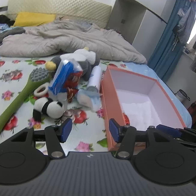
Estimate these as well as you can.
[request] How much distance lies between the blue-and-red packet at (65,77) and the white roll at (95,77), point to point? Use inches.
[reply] Roughly 6.8 in.
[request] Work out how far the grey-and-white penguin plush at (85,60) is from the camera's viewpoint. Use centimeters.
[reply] 52.6 cm from the camera.
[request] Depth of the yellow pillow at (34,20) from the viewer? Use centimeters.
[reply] Somewhere near 112.2 cm.
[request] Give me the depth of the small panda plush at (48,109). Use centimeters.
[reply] The camera is 32.3 cm from the small panda plush at (48,109).
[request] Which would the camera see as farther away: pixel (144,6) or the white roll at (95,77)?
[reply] It's pixel (144,6).
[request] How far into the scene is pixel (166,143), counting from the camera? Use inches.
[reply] It's about 2.6 in away.
